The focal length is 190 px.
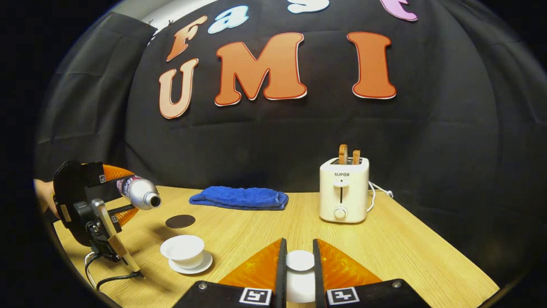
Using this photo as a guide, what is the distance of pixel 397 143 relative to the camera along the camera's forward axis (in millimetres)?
491

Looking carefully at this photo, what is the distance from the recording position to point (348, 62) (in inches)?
19.07

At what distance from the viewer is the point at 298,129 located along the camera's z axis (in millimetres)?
604

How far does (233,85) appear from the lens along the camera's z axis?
65.1cm

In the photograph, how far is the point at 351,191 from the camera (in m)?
0.365

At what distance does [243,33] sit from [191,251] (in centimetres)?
85.2

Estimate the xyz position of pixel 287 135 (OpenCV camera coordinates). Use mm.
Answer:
(48, -73, 621)

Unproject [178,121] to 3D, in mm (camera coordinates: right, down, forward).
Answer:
(-458, -175, 762)

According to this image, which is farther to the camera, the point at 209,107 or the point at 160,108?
the point at 160,108

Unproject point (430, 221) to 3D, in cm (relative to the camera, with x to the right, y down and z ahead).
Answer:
(60.9, 30.2, 45.8)

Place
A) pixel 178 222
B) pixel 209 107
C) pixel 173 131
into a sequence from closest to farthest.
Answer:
1. pixel 178 222
2. pixel 209 107
3. pixel 173 131

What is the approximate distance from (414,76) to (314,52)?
35.4 centimetres

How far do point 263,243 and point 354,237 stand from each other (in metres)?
0.196

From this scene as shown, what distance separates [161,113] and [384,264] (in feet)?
3.569

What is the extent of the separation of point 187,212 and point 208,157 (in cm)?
29.7

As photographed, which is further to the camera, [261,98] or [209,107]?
[209,107]

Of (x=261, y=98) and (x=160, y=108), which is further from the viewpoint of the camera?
(x=160, y=108)

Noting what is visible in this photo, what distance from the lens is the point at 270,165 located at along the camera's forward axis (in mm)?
666

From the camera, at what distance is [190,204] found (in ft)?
1.953

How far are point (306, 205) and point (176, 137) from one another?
2.206ft

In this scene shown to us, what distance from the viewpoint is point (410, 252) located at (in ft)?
0.683

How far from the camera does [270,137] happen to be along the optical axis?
64.3 centimetres

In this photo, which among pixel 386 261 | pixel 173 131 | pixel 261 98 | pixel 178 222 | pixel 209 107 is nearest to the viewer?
pixel 386 261
